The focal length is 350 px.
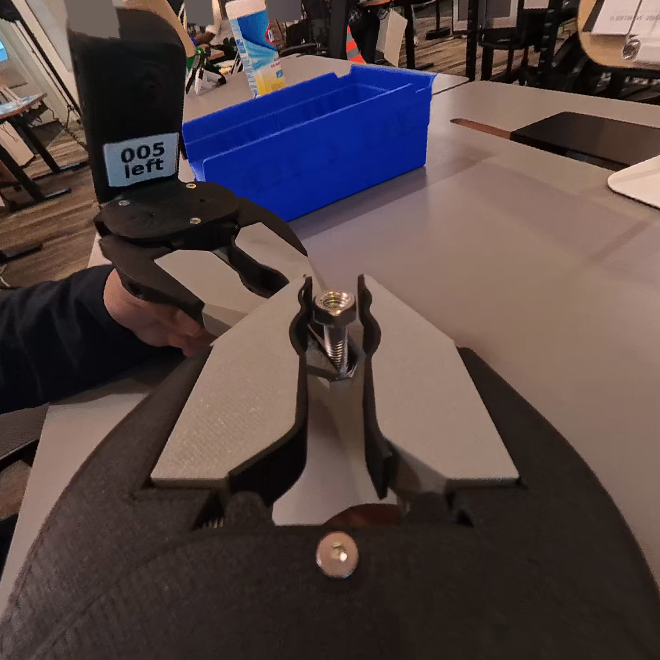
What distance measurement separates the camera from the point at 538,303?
259mm

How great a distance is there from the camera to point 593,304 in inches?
9.77

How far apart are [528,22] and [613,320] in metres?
0.912

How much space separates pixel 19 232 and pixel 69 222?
0.473 m

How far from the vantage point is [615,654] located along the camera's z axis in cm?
4.3

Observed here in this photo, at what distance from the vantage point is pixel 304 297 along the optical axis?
0.119 meters

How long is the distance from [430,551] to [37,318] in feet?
1.079

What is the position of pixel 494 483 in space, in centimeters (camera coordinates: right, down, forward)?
(2.9, 2.7, 6.4)

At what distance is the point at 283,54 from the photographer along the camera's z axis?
2189 mm

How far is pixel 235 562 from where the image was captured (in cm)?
5.1

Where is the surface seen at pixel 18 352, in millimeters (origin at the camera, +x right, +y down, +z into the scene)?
(-241, 17, 281)

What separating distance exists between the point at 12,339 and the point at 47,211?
3897mm

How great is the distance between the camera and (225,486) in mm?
64

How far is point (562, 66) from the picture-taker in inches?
86.39

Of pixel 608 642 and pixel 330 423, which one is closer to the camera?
pixel 608 642

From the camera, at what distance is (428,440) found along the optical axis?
7.1 cm

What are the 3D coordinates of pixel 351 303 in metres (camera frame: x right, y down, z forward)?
(0.009, -0.011, 0.137)

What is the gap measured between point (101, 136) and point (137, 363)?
19.6cm

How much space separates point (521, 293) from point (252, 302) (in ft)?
0.707

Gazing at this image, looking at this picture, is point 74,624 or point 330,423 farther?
point 330,423
